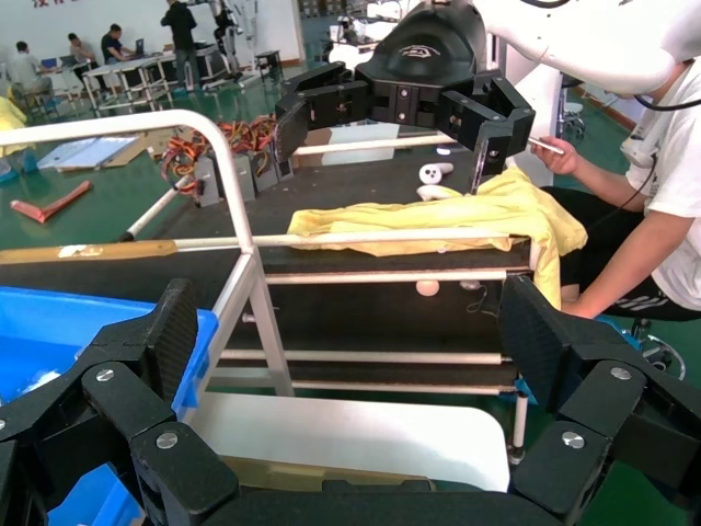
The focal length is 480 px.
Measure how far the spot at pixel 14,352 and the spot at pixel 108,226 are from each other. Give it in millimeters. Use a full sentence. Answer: A straight line from the spot at pixel 14,352 to the spot at pixel 108,226 would be 3374 millimeters long.
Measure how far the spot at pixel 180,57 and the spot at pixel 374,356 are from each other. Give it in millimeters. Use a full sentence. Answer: A straight line from the spot at pixel 180,57 to the spot at pixel 374,356 would be 6123 millimeters long.
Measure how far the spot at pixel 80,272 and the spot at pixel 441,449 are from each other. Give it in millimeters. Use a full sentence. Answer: A straight line from the spot at pixel 80,272 to the spot at pixel 441,449 would be 660 millimeters long.
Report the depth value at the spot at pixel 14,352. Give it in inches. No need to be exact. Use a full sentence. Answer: The spot at pixel 14,352 lies at roughly 22 inches from the camera.
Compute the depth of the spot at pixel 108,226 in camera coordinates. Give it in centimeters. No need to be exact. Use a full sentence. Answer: The distance between the lens and the spot at pixel 108,226 is 358 centimeters.
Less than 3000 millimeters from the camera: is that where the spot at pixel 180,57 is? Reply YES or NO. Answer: NO.
